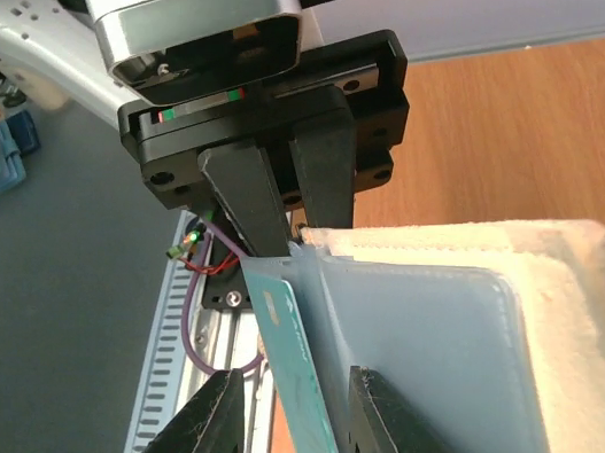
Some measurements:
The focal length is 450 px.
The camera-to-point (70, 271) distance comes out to 51 cm.
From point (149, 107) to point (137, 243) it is 39 cm.
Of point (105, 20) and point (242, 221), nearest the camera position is point (105, 20).
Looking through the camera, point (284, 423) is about 38 cm away.
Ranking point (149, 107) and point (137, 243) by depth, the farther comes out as point (137, 243).
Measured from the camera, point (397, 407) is 7 cm away.
